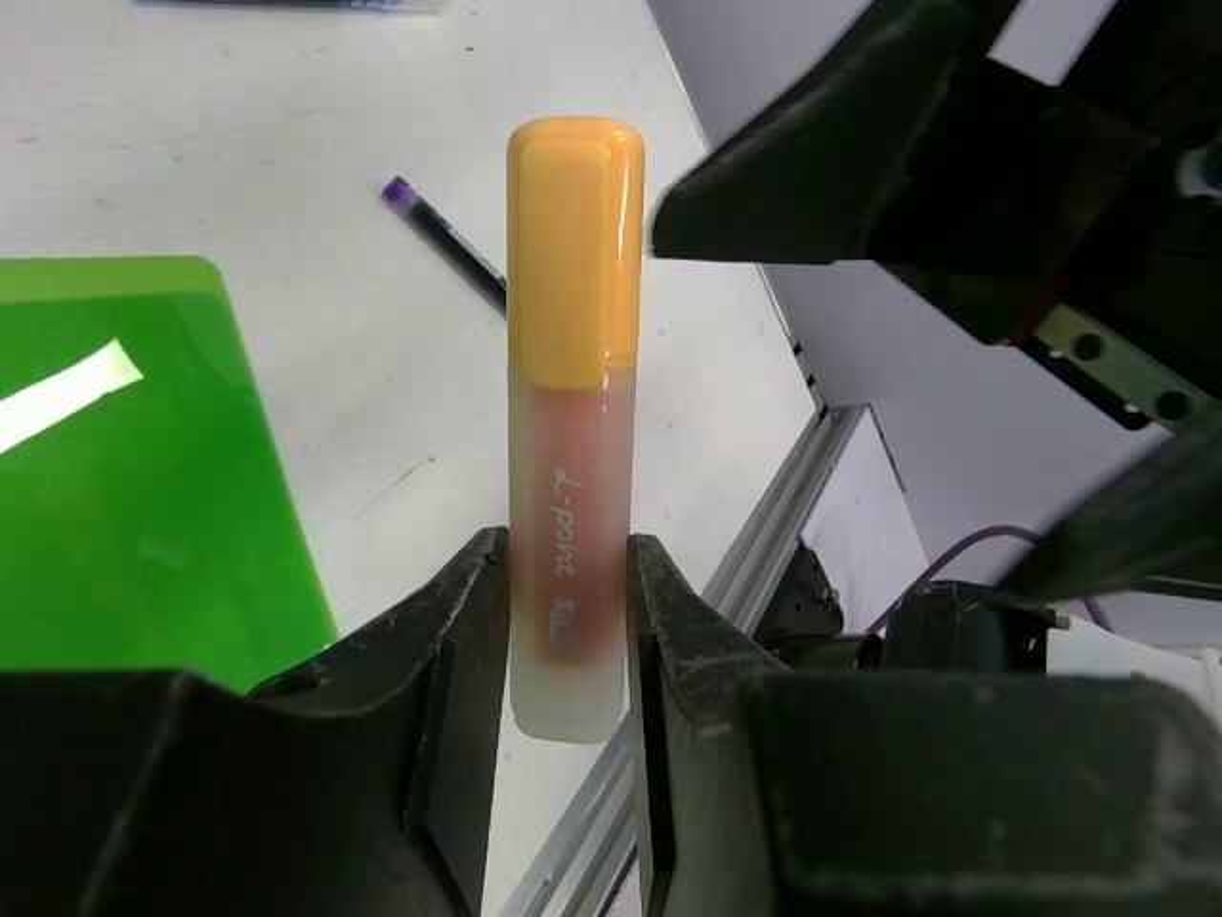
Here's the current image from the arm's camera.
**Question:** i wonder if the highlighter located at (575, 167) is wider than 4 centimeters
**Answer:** no

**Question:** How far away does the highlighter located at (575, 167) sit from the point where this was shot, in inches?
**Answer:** 4.8 inches

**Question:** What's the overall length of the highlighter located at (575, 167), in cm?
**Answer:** 11.5 centimeters

